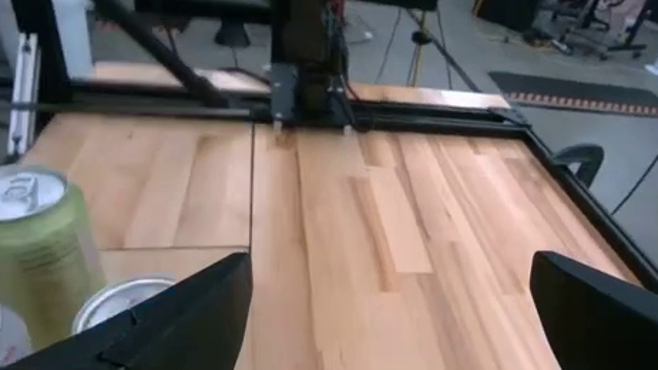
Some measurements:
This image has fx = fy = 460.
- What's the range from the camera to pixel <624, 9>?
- Approx. 424.0 cm.
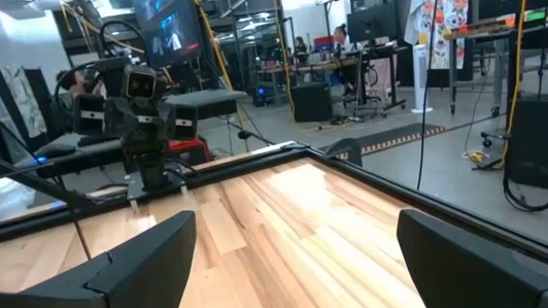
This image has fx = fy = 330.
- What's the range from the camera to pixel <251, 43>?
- Approx. 564.5 cm.
